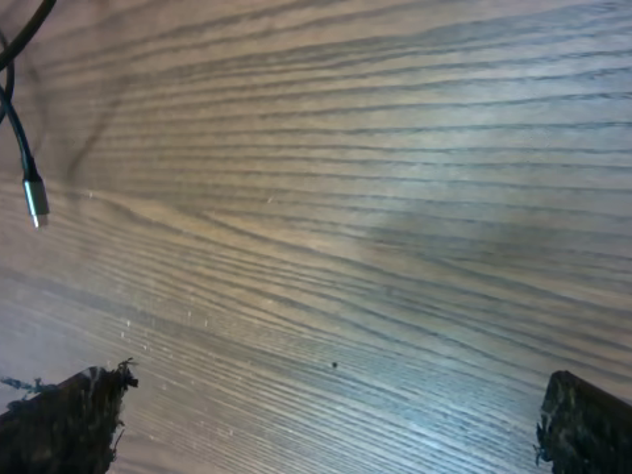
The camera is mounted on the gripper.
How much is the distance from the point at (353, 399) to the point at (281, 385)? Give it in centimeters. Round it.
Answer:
4 centimetres
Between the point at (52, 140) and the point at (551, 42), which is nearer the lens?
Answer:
The point at (551, 42)
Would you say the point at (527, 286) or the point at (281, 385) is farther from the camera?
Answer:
The point at (281, 385)
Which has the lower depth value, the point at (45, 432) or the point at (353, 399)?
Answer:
The point at (45, 432)
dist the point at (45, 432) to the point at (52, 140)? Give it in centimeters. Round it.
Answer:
28 centimetres
